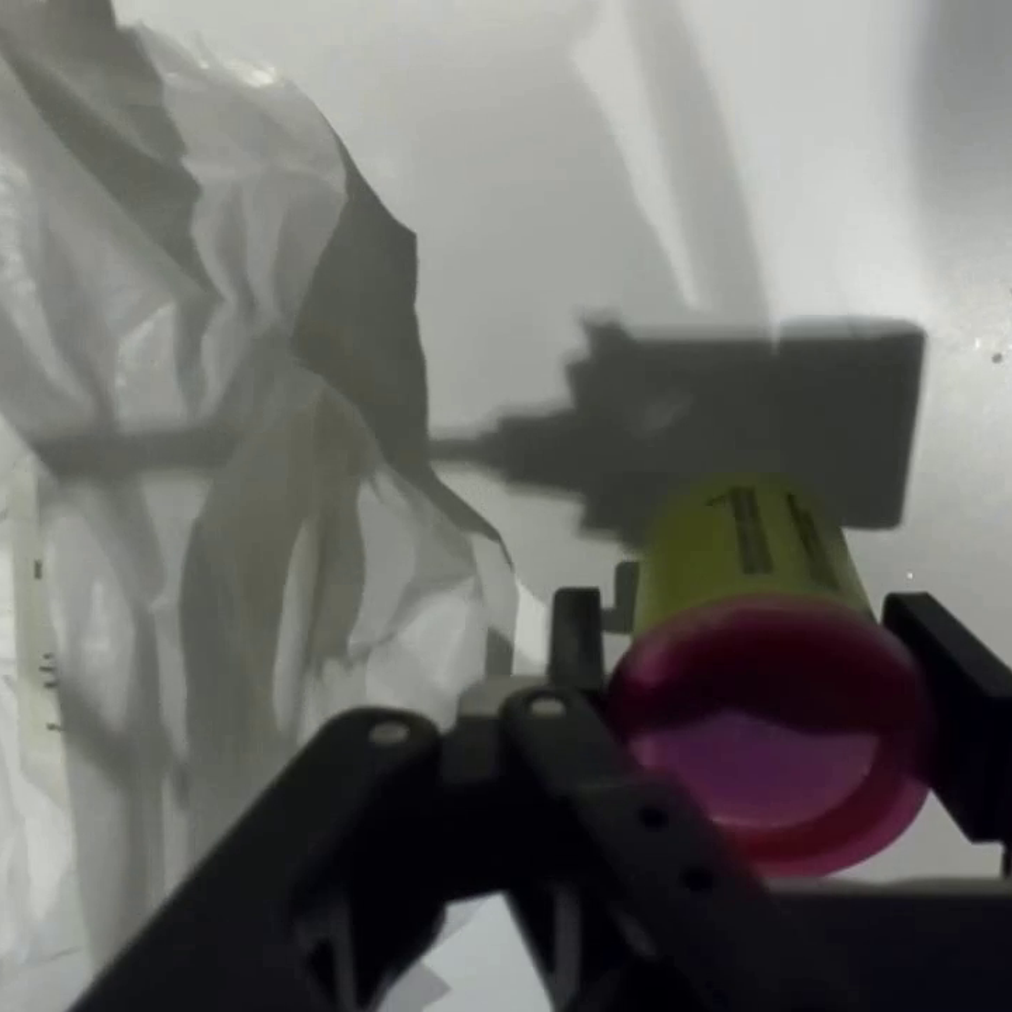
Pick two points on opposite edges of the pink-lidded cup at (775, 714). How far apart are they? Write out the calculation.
Real span ~ 6.4 cm
Edges: (663, 514), (858, 863)
Apparent span = sqrt((858 - 663)**2 + (863 - 514)**2) = 400 px
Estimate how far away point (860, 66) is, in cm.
17.7
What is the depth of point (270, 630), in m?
0.221
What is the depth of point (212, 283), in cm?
19.9
